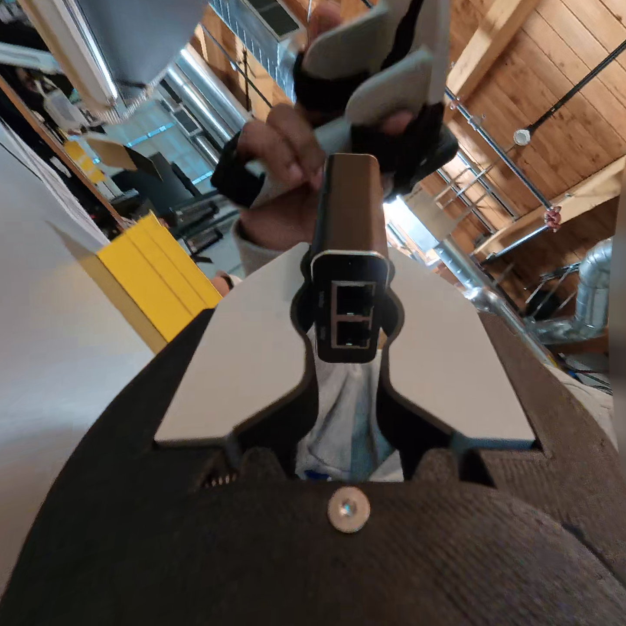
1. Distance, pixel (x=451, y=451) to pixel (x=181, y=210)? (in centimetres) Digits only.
144.1
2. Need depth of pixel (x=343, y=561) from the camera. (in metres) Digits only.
0.049
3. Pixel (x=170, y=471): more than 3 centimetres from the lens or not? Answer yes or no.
yes
